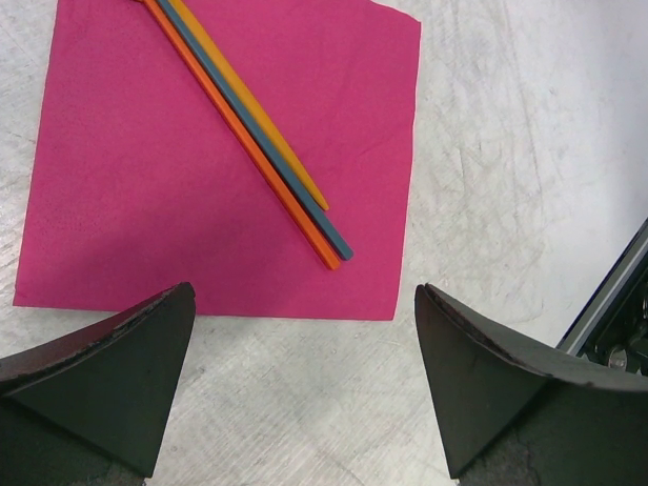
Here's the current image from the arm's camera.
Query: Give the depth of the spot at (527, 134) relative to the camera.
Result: About 13.1 in.
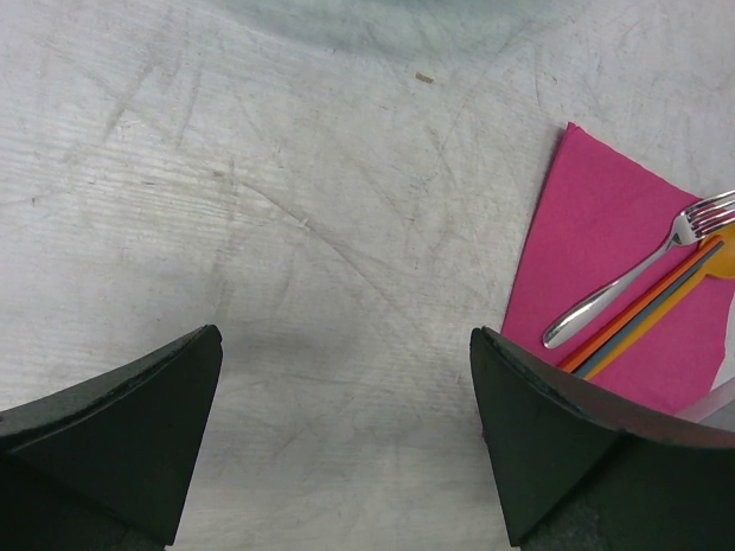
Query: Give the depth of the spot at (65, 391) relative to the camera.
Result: About 3.6 in.
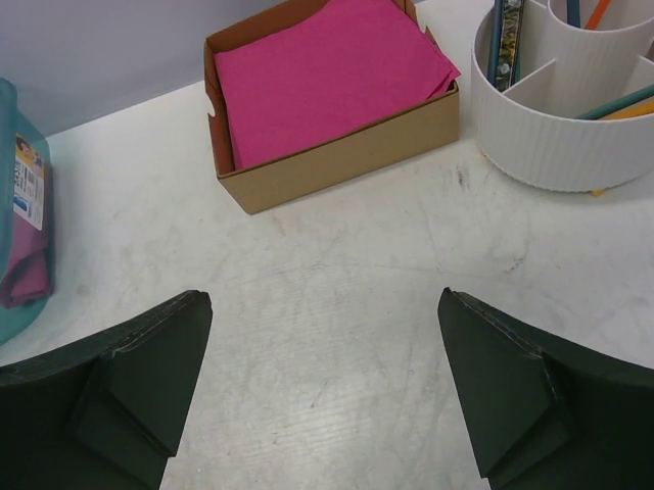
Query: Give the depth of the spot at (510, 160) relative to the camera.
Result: About 11.5 in.
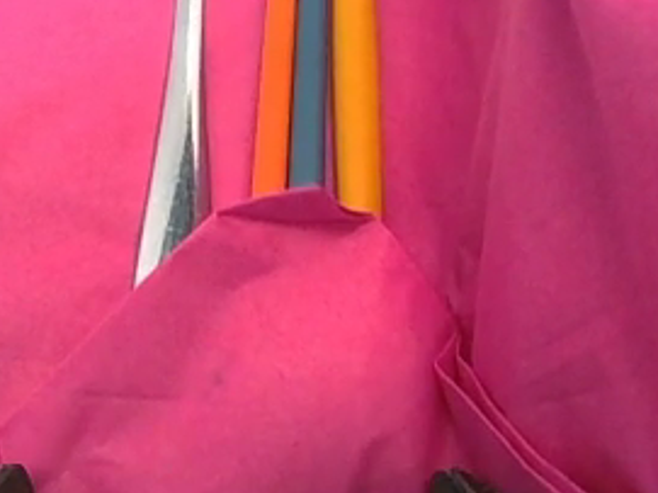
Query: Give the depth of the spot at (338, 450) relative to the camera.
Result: About 5.8 in.
